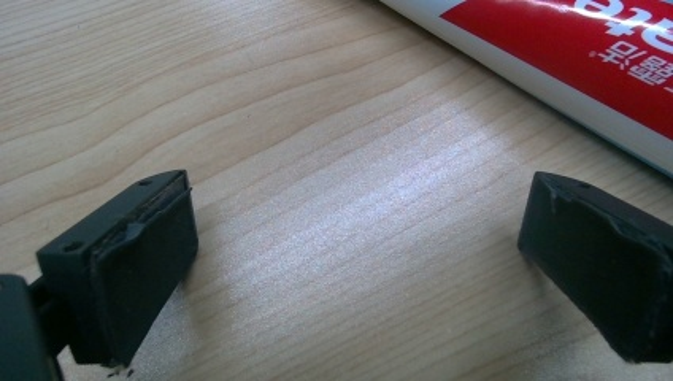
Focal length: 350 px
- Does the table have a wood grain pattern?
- Yes, the table shows a light wood grain pattern.
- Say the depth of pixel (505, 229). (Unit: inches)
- 4.1 in
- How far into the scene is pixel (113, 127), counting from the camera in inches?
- 4.5 in
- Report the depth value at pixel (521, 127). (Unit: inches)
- 4.6 in
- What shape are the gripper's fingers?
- They are blocky and roughly rectangular, with angled edges.
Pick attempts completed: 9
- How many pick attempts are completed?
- 9 pick attempts
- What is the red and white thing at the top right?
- It looks like a tube or tube-like package with white lettering, possibly toothpaste.
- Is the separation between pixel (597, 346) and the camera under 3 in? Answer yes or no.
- No
